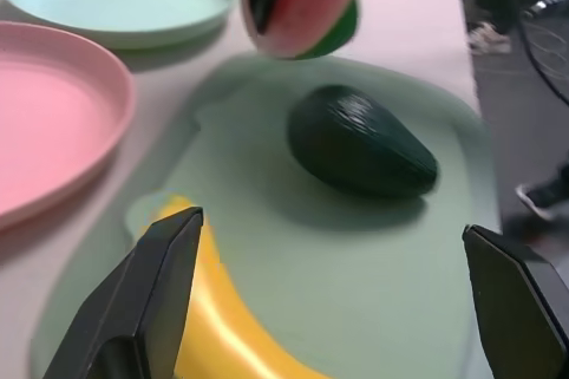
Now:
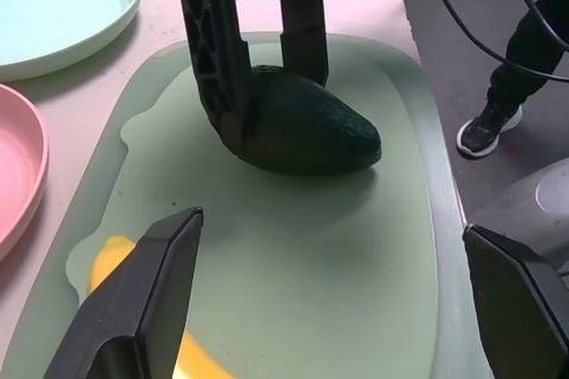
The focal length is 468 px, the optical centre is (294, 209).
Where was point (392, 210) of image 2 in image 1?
[437, 237]
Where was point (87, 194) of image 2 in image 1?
[155, 159]
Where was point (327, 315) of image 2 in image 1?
[362, 316]
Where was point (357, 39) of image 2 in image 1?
[424, 83]
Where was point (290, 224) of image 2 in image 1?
[340, 228]
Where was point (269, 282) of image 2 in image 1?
[312, 274]
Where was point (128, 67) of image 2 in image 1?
[210, 61]
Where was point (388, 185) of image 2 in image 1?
[437, 215]
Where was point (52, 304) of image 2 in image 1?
[105, 245]
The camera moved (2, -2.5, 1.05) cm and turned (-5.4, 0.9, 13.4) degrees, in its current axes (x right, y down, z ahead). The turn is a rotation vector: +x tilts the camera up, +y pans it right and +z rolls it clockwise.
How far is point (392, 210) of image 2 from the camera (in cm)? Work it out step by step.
In image 1: (437, 237)
Lens distortion: small
Without the rotation = (437, 237) rotated by (5.4, -0.9, -13.4) degrees = (427, 160)
Parallax in y = 160 - 210 = -50 px
Pixels from centre = 160 - 209 = -49 px
Depth = (focal length · move down - pixels from centre · move ahead) / parallax = (468 · (-2.5) - (-49) · 1.05) / (-50) = (-1170 - (-51.45)) / (-50) = -1118.55 / (-50) = 22.4 cm
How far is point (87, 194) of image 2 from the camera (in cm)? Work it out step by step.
In image 1: (155, 159)
Lens distortion: small
Without the rotation = (155, 159) rotated by (5.4, -0.9, -13.4) degrees = (132, 149)
Parallax in x = 132 - 87 = 45 px
Pixels from centre = 132 - 294 = -162 px
Depth = (focal length · move right - pixels from centre · move ahead) / parallax = (468 · 2 - (-162) · 1.05) / 45 = (936 - (-170.1)) / 45 = 1106.1 / 45 = 24.6 cm
